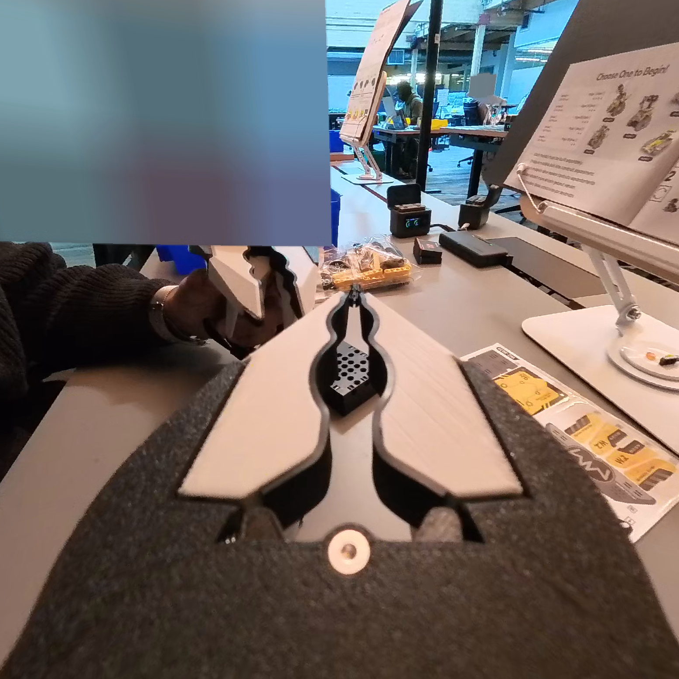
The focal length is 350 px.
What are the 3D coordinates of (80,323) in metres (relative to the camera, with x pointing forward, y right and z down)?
(0.362, -0.252, -0.017)

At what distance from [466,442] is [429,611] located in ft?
0.109

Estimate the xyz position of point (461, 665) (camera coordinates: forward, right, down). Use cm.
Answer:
(4.2, 1.5, 3.9)

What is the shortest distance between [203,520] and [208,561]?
1.0 centimetres

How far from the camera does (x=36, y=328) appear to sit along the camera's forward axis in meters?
0.360

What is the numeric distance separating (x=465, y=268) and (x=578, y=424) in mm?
336

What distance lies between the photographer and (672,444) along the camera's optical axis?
257mm

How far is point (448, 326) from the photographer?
416 mm

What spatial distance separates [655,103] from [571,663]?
0.376 m

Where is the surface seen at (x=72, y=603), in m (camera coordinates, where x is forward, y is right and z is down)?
(0.054, -0.037, 0.037)

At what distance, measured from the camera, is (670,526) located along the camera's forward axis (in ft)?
0.692

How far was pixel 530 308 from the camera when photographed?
0.443 m

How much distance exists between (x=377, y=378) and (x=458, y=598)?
0.062 meters

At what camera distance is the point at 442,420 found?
3.08 inches

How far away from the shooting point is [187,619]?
48mm

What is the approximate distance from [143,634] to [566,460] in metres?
0.074

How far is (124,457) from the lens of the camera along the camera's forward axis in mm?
283

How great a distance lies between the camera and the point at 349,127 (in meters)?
1.350
